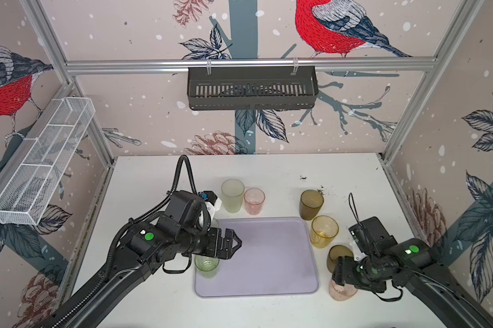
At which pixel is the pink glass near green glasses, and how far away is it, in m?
(254, 198), 1.056 m
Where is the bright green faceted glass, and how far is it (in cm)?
(208, 266), 91.4 cm
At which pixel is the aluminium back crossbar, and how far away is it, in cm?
(74, 65), 96.4 cm
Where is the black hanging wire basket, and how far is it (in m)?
(209, 88), 0.952 m
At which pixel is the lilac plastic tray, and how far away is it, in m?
(271, 256), 0.943 m
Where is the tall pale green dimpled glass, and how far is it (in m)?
(232, 190), 0.986 m
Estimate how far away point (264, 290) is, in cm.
87.2
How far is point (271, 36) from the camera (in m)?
0.905
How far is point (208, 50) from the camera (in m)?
0.937
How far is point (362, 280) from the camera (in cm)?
65.9
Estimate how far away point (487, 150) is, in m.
0.754
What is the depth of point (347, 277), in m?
0.676
